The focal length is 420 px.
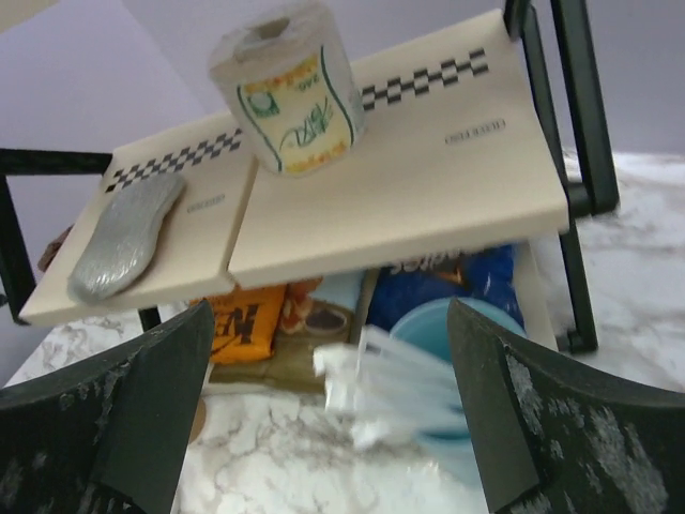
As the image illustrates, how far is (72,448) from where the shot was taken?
0.239 feet

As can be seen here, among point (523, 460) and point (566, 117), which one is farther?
point (566, 117)

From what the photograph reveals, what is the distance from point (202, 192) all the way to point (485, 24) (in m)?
0.299

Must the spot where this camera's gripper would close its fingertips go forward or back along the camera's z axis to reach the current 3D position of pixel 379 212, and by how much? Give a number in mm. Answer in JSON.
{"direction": "forward", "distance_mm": 137}

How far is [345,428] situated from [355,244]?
257mm

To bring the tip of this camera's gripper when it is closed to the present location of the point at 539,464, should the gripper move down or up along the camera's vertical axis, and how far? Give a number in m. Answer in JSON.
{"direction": "down", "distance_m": 0.020}

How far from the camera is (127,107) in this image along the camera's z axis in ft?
2.708

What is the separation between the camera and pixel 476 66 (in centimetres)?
34.4

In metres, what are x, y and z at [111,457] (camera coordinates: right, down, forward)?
(-0.048, 0.041, 0.085)

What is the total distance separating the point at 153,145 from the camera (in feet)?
1.590

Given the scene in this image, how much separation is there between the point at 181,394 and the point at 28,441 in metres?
0.058

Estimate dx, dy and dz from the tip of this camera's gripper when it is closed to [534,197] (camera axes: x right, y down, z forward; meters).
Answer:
(0.115, -0.055, 0.093)

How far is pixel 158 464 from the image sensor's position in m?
0.105

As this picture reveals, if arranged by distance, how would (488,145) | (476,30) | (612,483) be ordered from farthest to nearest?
(476,30)
(488,145)
(612,483)

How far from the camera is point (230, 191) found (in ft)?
1.227

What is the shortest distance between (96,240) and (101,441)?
0.355 meters

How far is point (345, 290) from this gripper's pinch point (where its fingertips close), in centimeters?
32.5

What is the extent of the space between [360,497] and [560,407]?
391mm

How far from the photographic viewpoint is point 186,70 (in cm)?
85.9

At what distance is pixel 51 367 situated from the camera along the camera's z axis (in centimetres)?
70.2

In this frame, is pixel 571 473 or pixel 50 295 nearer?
pixel 571 473

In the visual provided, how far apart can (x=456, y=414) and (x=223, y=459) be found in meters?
0.312

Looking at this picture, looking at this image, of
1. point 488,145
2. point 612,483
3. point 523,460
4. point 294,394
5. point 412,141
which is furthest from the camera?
point 294,394

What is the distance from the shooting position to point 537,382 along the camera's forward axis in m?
0.081

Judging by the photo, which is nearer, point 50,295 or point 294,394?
point 50,295

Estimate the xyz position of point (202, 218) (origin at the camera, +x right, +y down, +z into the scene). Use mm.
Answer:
(-124, -35, 364)

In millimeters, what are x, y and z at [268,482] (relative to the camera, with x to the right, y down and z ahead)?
(-83, 239, 447)
